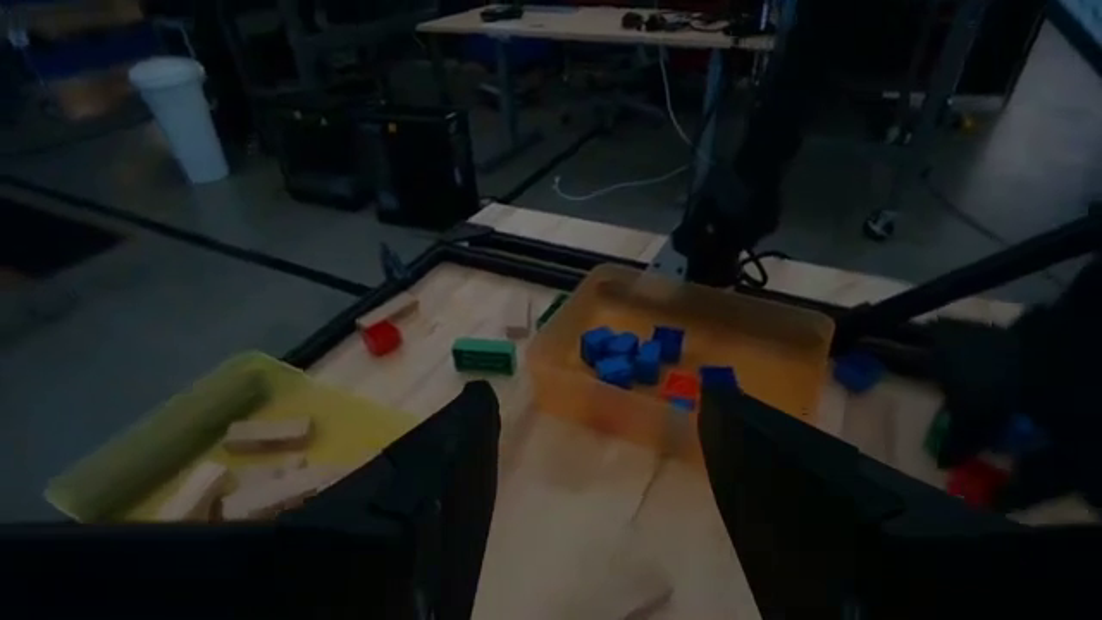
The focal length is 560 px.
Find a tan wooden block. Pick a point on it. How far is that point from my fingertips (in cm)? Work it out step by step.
Where the fingertips would meet: at (606, 412), depth: about 11.0 cm
Tan wooden block: at (253, 436), depth: about 51.1 cm
Ahead = object depth - fingertip depth = 51.1 - 11.0 = 40.1 cm
Right of the fingertips: about -28.8 cm
Down from the fingertips: about 9.3 cm
Total distance = sqrt(ahead^2 + right^2 + down^2) = sqrt(40.1^2 + (-28.8)^2 + 9.3^2) = 50.2 cm
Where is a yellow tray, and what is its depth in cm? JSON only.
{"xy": [124, 479], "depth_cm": 46.0}
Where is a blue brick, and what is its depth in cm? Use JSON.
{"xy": [672, 336], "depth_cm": 58.8}
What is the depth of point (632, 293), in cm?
64.8
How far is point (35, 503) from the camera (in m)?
1.496
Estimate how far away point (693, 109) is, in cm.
329.0
